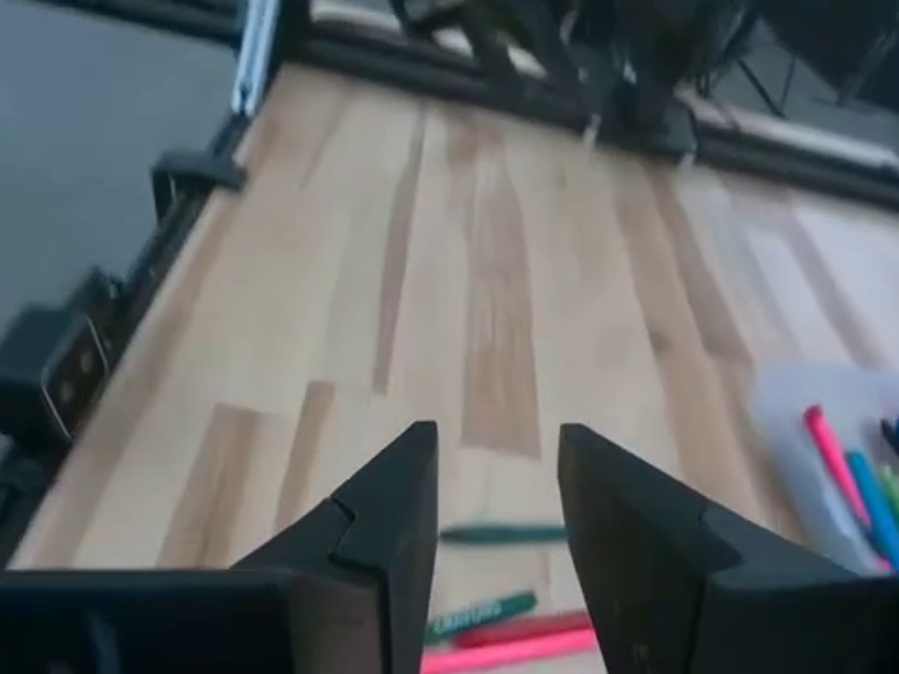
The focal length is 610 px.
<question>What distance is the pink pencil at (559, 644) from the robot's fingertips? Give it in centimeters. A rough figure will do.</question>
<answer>Roughly 20 cm.</answer>
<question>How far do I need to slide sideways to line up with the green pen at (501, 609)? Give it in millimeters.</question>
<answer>16 mm to the right.</answer>
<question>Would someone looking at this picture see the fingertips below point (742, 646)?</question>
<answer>No.</answer>
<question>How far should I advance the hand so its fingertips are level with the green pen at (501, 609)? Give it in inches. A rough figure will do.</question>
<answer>Roughly 5 in.</answer>
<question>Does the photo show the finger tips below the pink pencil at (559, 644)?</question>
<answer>No.</answer>
